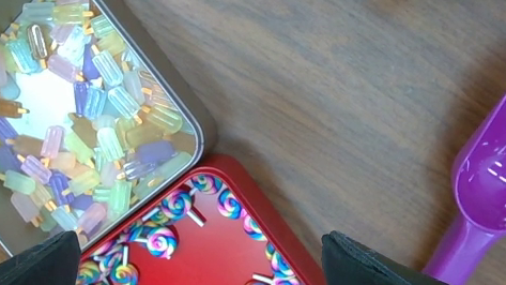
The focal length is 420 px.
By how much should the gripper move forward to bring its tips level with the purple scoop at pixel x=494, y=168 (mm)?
Around 105 millimeters

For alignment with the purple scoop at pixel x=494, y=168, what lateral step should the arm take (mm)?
Right: 195 millimeters

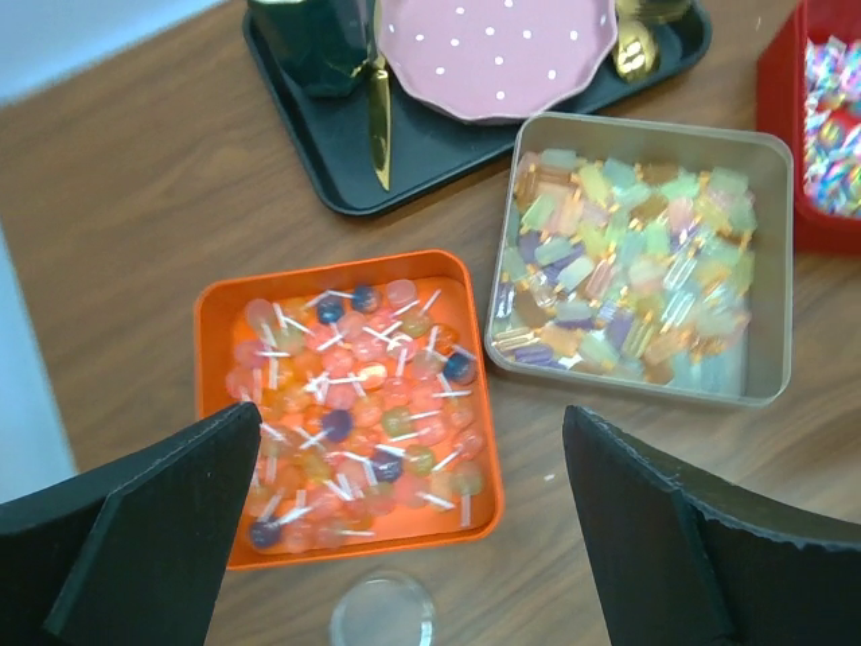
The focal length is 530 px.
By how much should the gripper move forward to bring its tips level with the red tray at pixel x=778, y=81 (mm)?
Around 313 millimeters

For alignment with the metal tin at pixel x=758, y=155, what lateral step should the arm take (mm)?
Right: 233 millimeters

